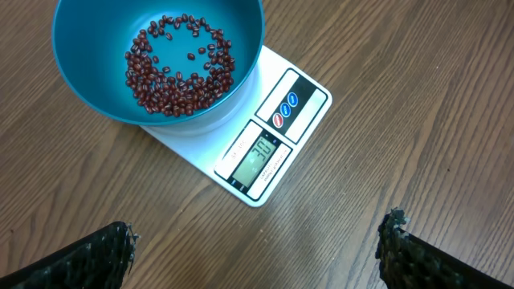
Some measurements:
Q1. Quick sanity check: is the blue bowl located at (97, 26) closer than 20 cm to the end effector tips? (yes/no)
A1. No

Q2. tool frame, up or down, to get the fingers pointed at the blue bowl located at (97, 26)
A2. Up.

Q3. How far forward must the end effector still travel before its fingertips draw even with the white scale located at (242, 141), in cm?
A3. 17.4 cm.

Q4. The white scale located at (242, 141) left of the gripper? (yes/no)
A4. Yes

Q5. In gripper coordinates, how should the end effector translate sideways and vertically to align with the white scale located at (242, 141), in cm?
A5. 1.6 cm left, then 4.4 cm down.

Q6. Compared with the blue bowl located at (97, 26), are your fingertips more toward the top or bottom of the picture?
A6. Bottom.

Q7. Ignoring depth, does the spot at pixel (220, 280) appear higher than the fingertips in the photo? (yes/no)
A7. No.

